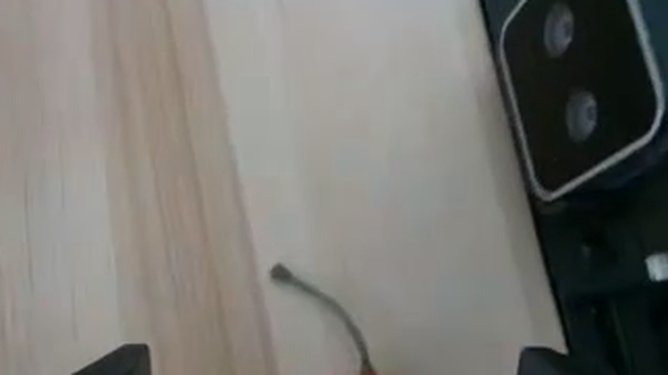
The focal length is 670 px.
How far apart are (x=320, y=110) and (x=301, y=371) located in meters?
0.06

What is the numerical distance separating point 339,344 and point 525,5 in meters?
0.08

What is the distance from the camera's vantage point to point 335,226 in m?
0.15

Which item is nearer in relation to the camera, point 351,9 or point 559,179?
point 559,179

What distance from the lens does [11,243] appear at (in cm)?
14.6

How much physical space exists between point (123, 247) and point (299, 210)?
4.1 cm

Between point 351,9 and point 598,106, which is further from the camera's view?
point 351,9

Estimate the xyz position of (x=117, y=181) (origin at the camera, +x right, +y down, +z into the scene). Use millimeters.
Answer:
(-50, -1, 153)

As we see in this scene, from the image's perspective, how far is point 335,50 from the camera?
0.17m

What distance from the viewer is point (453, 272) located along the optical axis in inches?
6.10

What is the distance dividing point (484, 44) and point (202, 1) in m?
0.07

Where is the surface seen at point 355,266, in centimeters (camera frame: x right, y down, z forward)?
(0.5, 1.8, 15.3)

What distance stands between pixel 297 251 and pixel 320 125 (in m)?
0.03

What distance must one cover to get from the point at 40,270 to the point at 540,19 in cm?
11.9

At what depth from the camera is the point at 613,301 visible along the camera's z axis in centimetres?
15.5

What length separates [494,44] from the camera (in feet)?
0.56

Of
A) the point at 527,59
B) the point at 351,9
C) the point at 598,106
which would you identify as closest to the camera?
the point at 598,106

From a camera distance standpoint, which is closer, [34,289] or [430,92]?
[34,289]

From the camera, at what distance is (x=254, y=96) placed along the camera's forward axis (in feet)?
0.54

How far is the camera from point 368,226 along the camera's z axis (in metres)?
0.16

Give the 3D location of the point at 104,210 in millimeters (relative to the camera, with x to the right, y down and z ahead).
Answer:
(-53, 5, 150)

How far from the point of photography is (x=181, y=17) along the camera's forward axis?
168mm

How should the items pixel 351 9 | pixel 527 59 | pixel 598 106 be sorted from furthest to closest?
pixel 351 9 > pixel 527 59 > pixel 598 106
